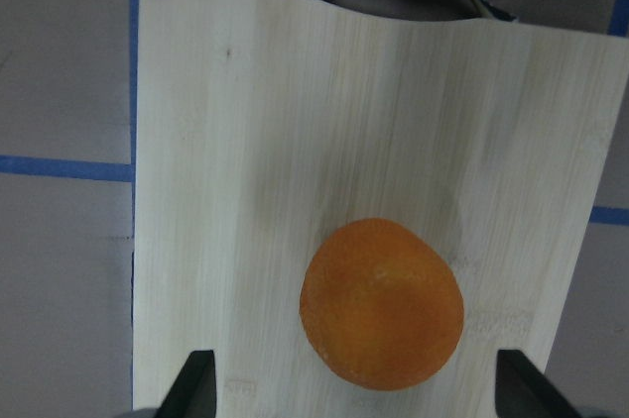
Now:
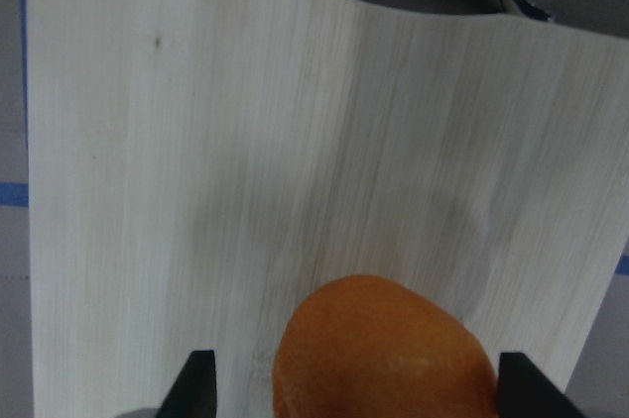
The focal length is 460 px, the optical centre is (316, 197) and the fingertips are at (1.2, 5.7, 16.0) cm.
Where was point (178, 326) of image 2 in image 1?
[243, 268]
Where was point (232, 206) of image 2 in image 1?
[283, 173]
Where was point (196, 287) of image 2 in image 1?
[257, 236]
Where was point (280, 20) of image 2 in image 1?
[314, 32]
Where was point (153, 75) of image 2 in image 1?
[225, 77]
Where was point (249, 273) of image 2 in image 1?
[297, 224]
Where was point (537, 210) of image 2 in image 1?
[519, 166]
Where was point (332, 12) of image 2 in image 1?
[352, 24]
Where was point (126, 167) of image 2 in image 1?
[206, 145]
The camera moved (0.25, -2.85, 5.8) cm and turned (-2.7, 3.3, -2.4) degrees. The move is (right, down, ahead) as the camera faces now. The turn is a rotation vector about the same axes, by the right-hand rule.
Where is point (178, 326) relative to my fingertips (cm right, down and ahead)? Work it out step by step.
Match in image 1: (243, 268)
Lens distortion: small
Without the rotation = (243, 268) rotated by (2.7, -3.3, 2.4) degrees = (214, 243)
Disparity in y = 243 - 326 = -83 px
Pixels from centre = 243 - 197 = 46 px
Depth = (focal length * move down - pixels from centre * move ahead) / disparity = (460 * (-2.85) - 46 * 5.8) / (-83) = (-1311 - 266.8) / (-83) = -1577.8 / (-83) = 19.0 cm
Right of the camera = (x - centre x) * depth / focal length = (178 - 316) * 19.0 / 460 = -5.7 cm
Down from the camera = (y - centre y) * depth / focal length = (326 - 197) * 19.0 / 460 = 5.3 cm
Offset = (right, down, depth) - fingertips = (-5.7, 5.3, 19.0) - (1.2, 5.7, 16.0) = (-6.9, -0.4, 3.0) cm
Between the fingers? no
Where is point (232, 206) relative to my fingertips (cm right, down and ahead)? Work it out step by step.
Match in image 1: (283, 173)
Lens distortion: small
Without the rotation = (283, 173) rotated by (2.7, -3.3, 2.4) degrees = (258, 149)
Disparity in y = 149 - 206 = -57 px
Pixels from centre = 149 - 197 = -48 px
Depth = (focal length * move down - pixels from centre * move ahead) / disparity = (460 * (-2.85) - (-48) * 5.8) / (-57) = (-1311 - (-278.4)) / (-57) = -1032.6 / (-57) = 18.1 cm
Right of the camera = (x - centre x) * depth / focal length = (232 - 316) * 18.1 / 460 = -3.3 cm
Down from the camera = (y - centre y) * depth / focal length = (206 - 197) * 18.1 / 460 = 0.4 cm
Offset = (right, down, depth) - fingertips = (-3.3, 0.4, 18.1) - (1.2, 5.7, 16.0) = (-4.5, -5.3, 2.1) cm
Between the fingers? no
